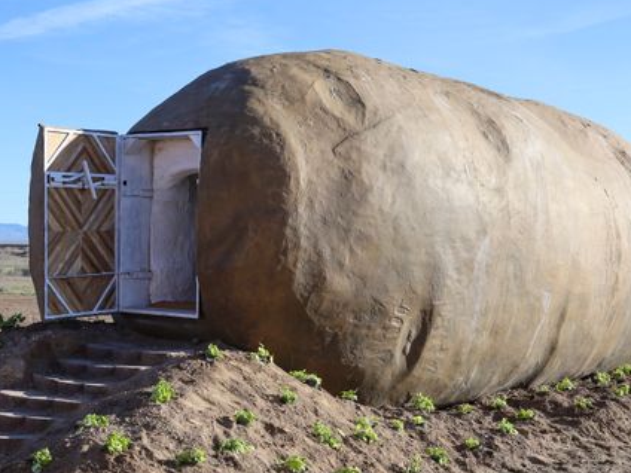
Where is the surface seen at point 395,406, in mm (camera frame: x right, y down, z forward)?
(897, 1920, 12338)

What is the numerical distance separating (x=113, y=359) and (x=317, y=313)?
227cm

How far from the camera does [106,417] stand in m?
9.39

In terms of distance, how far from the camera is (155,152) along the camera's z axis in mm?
13129

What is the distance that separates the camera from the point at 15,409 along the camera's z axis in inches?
420

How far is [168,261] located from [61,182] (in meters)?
1.90

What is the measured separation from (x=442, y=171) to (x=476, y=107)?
174 cm

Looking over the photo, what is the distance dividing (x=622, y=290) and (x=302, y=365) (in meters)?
5.99

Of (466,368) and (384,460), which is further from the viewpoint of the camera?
(466,368)

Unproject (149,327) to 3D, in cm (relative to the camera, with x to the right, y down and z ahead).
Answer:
(-190, 105, 1243)

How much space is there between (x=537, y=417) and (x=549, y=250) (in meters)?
2.04

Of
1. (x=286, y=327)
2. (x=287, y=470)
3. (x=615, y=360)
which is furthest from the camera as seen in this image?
(x=615, y=360)

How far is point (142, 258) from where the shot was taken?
43.4ft

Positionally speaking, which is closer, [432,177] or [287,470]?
[287,470]

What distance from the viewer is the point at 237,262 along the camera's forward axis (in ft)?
36.9

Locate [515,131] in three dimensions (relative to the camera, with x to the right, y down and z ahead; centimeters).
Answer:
(248, -130, 1386)

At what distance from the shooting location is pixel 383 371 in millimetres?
11912

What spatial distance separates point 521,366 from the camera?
13848mm

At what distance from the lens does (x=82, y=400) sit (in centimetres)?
1048

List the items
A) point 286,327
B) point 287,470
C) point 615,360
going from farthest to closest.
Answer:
point 615,360, point 286,327, point 287,470

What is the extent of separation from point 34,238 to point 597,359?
804 cm

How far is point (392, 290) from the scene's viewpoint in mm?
11660

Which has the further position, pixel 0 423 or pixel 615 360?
pixel 615 360
